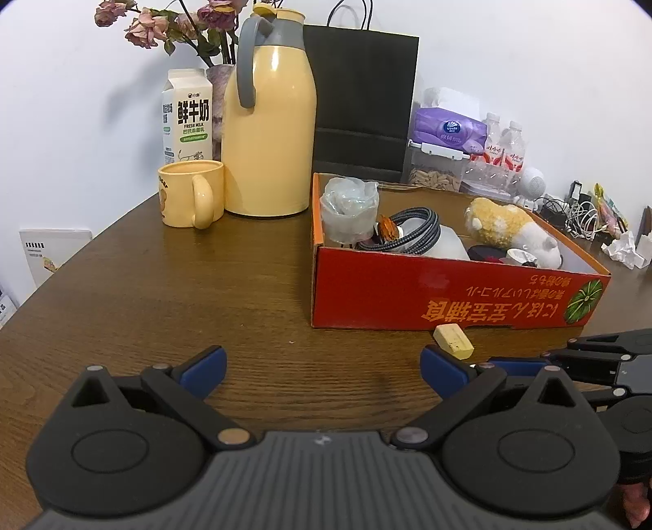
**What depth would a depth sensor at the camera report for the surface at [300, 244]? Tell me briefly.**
About 36.1 cm.

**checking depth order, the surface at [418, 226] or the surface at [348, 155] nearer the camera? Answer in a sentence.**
The surface at [418, 226] is in front.

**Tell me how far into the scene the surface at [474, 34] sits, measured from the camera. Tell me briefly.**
Estimated at 46.0 cm.

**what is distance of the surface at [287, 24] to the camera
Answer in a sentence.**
The surface at [287, 24] sits about 31.1 cm away.

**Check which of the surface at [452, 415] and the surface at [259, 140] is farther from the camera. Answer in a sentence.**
I think the surface at [259, 140].

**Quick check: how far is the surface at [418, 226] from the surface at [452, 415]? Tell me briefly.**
Roughly 21.8 cm.

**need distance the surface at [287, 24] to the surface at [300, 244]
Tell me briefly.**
About 31.1 cm apart.

